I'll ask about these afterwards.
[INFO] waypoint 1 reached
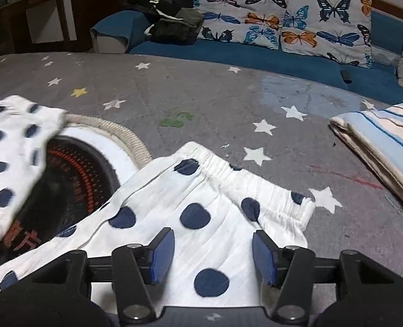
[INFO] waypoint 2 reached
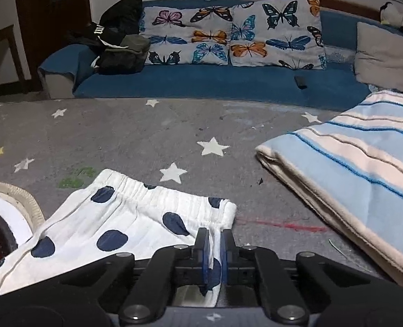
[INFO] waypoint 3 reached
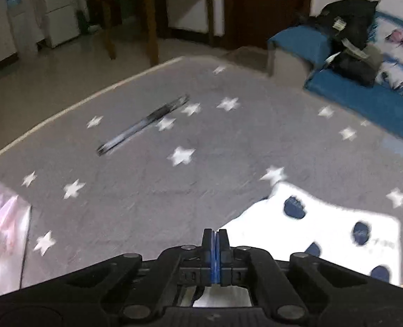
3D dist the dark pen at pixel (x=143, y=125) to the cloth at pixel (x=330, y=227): 25 centimeters
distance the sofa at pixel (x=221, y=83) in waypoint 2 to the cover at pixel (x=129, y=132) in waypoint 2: 101 centimeters
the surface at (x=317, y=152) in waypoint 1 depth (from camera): 24 centimeters
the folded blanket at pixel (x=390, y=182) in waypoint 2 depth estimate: 15 centimeters
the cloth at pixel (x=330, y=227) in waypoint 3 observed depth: 18 centimeters
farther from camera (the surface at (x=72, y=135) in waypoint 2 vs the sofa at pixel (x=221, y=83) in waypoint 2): the sofa at pixel (x=221, y=83) in waypoint 2
